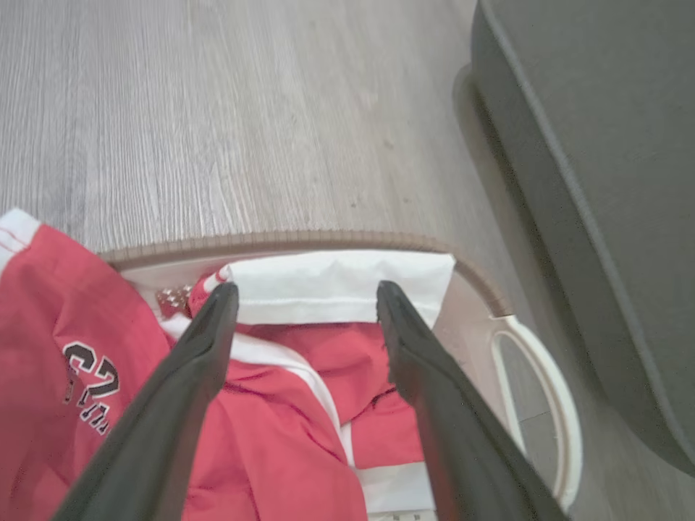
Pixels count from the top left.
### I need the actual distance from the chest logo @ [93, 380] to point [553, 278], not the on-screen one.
47.4cm

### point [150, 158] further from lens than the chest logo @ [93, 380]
yep

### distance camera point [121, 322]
17.6cm

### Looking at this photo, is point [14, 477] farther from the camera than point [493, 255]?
nope

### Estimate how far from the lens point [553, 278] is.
45.0cm

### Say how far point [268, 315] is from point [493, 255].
32.7cm

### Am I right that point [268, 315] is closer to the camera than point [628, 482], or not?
yep

